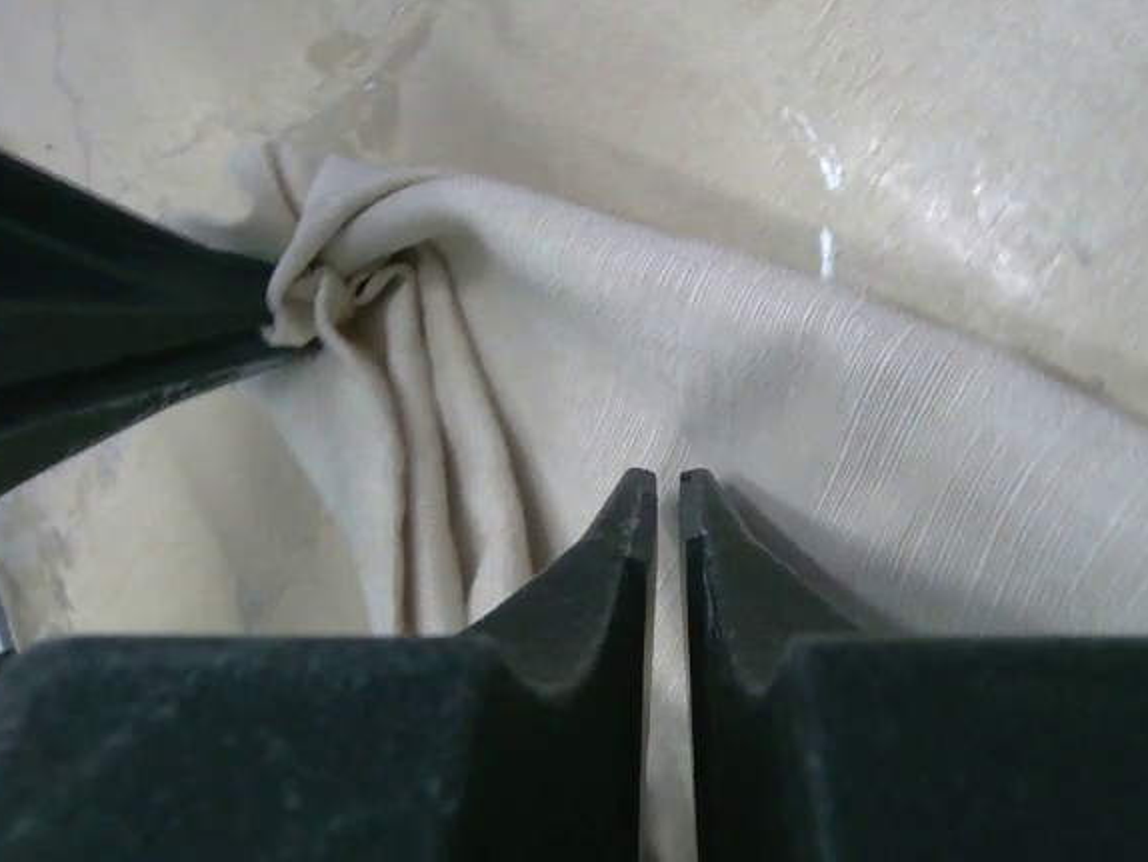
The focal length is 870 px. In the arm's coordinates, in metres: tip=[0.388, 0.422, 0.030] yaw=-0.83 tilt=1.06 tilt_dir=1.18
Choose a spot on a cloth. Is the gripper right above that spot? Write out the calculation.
Cloth: pixel (563, 347)
Spot straight below the gripper: (710, 479)
Offset right in the picture ≈ -0.030 m
Offset up in the picture ≈ 0.026 m
Picture right, in the arm's axes = (cos(yaw), sin(yaw)) = (cos(-0.83), sin(-0.83)) = (0.675, -0.738)
Picture up, in the arm's axes = (-sin(yaw), cos(yaw)) = (0.738, 0.675)
Move = offset right × picture right + offset up × picture up = -0.030 × (0.675, -0.738) + 0.026 × (0.738, 0.675) = (-0.001, 0.040) m
New position = tip + move = (0.388, 0.422) + (-0.001, 0.040) = (0.387, 0.462) m
Distance to move = √((-0.001)² + 0.040²) = 0.040 m
Lined up (within 0.02 m)? 0.040 ≥ 0.02, so no
